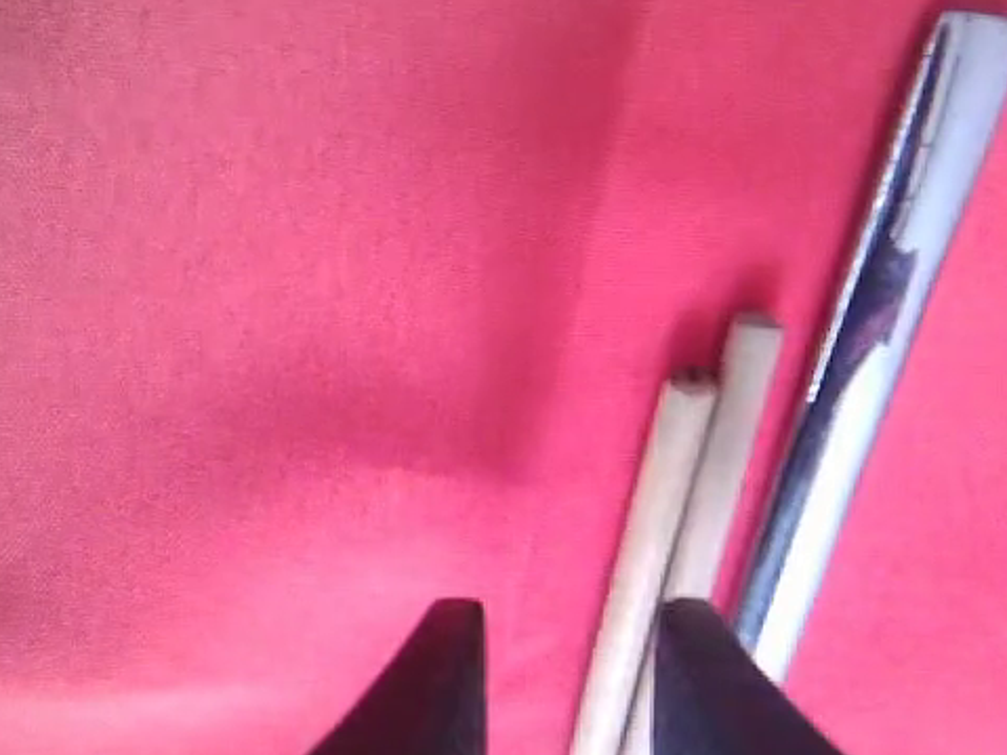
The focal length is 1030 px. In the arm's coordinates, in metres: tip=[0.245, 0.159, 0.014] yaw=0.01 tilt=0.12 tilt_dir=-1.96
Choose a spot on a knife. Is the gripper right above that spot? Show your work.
Knife: pixel (888, 282)
Spot straight below the gripper: (583, 568)
Gap right in the picture ≈ 0.033 m
Gap up in the picture ≈ 0.043 m
Picture right, in the arm's axes = (cos(yaw), sin(yaw)) = (cos(0.01), sin(0.01)) = (1.000, 0.010)
Picture up, in the arm's axes = (-sin(yaw), cos(yaw)) = (-0.010, 1.000)
Move = gap right × picture right + gap up × picture up = 0.033 × (1.000, 0.010) + 0.043 × (-0.010, 1.000) = (0.033, 0.043) m
New position = tip + move = (0.245, 0.159) + (0.033, 0.043) = (0.278, 0.202) m
Length of the move = √(0.033² + 0.043²) = 0.054 m
Lined up (within 0.02 m)? 0.054 ≥ 0.02, so no
